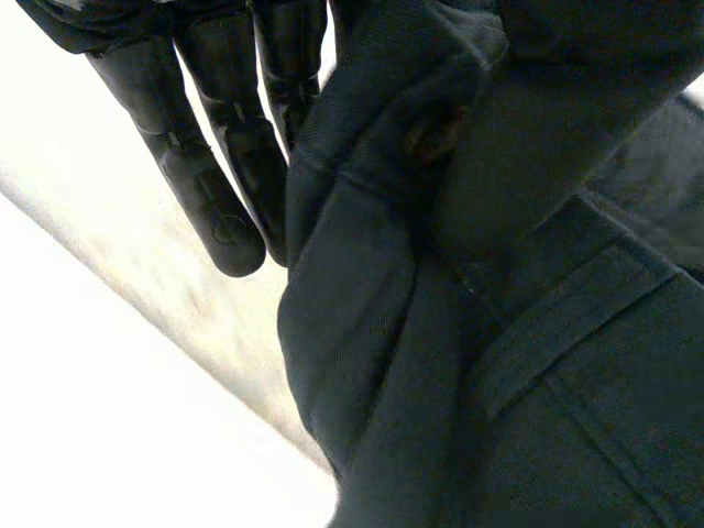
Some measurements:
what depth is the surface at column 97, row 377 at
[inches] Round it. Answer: Around 16 in
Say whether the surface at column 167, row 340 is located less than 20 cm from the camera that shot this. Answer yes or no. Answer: No
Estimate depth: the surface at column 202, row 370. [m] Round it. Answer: Around 0.49 m
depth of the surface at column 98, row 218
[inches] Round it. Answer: Around 19 in
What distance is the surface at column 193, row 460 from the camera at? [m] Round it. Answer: Around 0.40 m
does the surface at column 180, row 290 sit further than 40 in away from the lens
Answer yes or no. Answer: No
